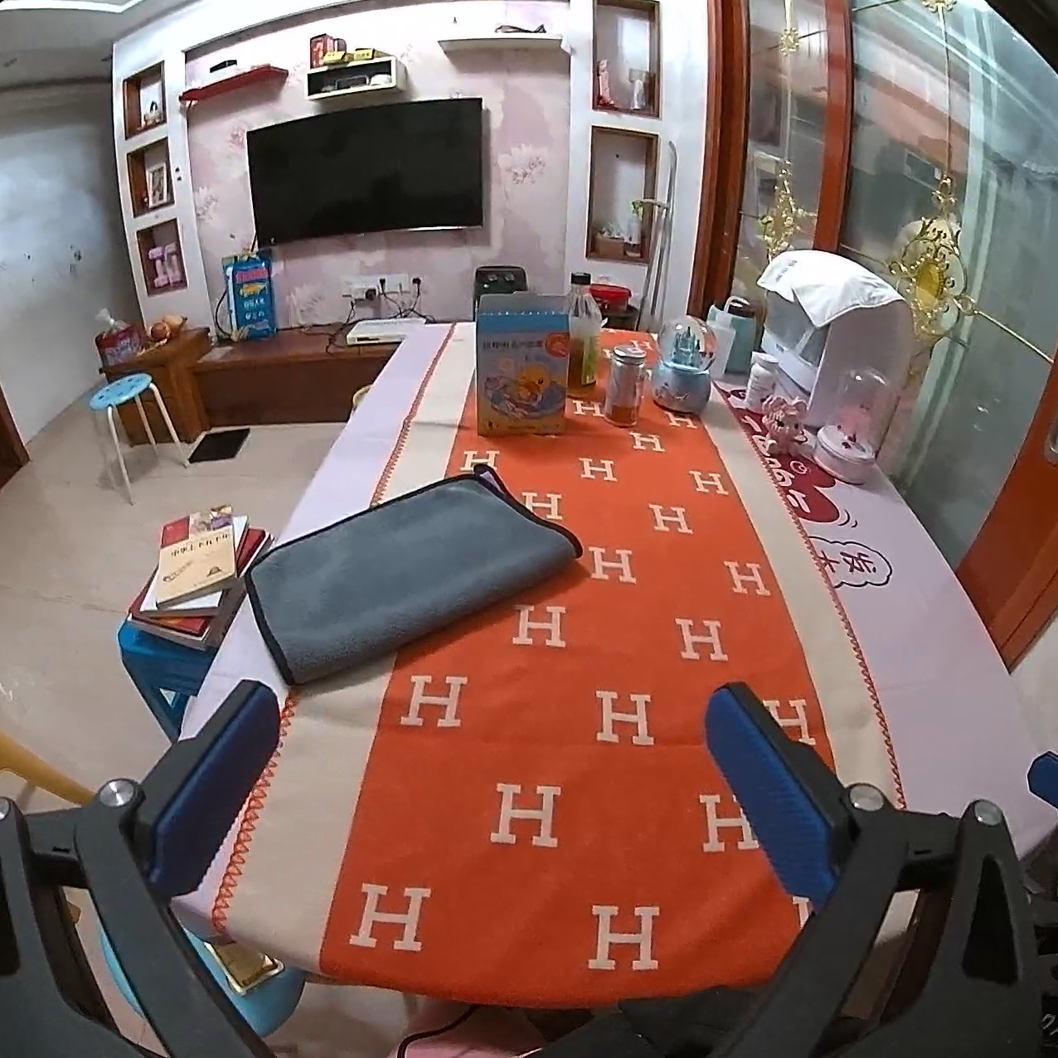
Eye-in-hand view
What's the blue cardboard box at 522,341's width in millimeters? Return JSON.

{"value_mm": 118}

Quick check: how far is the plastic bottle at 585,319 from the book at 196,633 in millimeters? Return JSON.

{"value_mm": 766}

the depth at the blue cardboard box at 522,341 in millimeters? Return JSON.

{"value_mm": 603}

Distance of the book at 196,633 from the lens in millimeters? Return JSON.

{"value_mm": 691}

